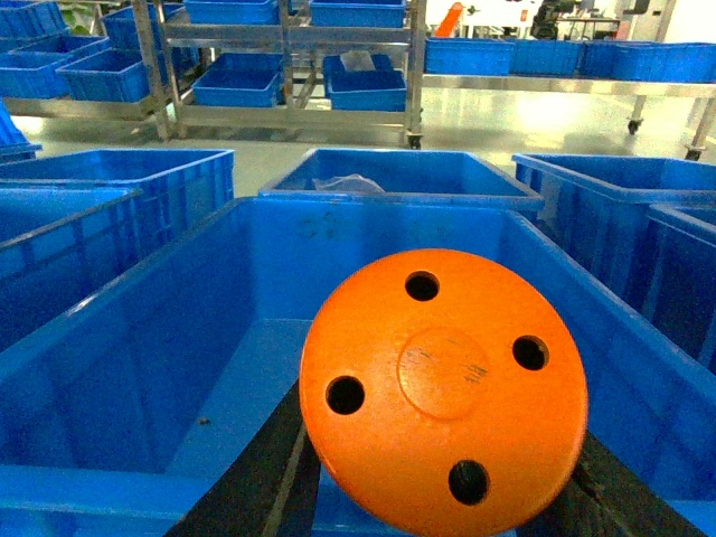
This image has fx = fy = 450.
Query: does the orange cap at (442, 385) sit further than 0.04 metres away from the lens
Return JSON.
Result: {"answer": true}
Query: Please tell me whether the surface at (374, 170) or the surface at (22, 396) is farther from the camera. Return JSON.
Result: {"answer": "surface at (374, 170)"}
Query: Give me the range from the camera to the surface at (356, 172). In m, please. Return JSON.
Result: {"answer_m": 0.954}
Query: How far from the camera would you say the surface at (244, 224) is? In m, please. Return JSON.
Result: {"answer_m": 0.503}
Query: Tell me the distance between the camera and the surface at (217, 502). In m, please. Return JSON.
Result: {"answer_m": 0.063}
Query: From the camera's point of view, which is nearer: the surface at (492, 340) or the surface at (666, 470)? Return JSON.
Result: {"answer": "surface at (492, 340)"}
